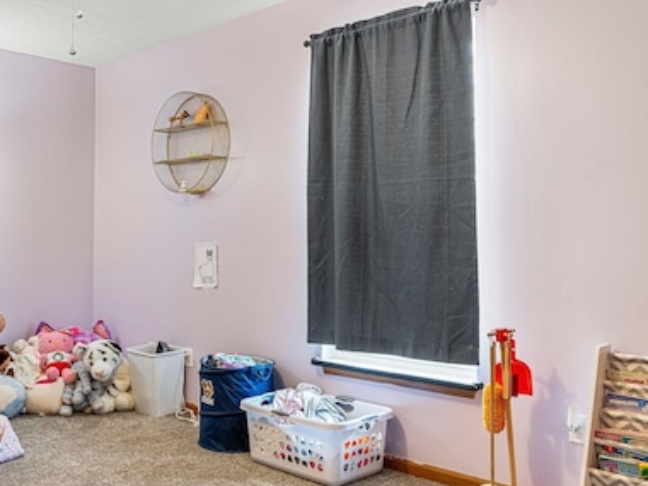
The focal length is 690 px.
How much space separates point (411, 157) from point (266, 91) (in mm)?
1056

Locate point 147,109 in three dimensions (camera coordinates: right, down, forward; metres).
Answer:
(-1.16, -0.87, 4.47)

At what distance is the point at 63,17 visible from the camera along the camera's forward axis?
375 cm

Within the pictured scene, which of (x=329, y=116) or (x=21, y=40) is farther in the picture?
(x=21, y=40)

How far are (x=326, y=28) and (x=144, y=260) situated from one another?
6.46ft

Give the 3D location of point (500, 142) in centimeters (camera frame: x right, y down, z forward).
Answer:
(70, -40, 284)

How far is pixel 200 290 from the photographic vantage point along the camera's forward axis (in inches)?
161

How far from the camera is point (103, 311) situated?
478 cm

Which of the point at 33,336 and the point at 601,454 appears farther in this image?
the point at 33,336

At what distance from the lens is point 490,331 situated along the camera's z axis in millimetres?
2842

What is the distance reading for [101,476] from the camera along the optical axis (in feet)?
9.72

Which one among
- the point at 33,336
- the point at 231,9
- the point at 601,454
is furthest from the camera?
the point at 33,336

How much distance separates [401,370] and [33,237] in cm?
275

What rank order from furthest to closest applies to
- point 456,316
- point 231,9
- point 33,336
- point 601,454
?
point 33,336, point 231,9, point 456,316, point 601,454

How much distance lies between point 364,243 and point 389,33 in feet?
3.07

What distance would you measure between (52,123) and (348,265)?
2607 millimetres

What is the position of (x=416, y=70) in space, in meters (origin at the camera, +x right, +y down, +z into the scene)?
(0.39, -0.74, 3.02)

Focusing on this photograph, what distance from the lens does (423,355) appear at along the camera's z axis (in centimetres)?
298

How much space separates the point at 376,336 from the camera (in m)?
3.14

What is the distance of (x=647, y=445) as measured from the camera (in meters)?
2.33

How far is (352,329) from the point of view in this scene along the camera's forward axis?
10.6 ft

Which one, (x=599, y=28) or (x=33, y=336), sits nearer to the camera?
(x=599, y=28)

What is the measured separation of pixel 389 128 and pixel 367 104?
18 centimetres
